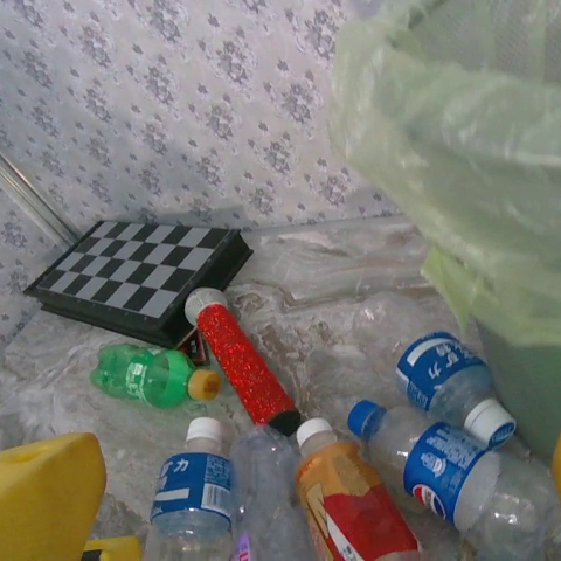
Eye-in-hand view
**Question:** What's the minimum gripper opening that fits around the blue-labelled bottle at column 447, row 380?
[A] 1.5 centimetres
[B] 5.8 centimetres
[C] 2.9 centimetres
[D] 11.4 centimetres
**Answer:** B

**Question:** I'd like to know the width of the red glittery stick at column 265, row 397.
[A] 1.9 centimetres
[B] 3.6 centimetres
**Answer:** B

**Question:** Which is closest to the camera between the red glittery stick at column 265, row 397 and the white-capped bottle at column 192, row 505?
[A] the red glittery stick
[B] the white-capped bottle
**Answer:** B

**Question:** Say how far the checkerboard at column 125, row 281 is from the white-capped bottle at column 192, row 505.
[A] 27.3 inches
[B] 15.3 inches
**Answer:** B

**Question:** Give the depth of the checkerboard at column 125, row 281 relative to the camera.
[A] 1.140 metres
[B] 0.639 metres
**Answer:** B

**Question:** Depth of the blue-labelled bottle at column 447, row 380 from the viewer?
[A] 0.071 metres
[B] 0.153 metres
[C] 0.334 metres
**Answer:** C

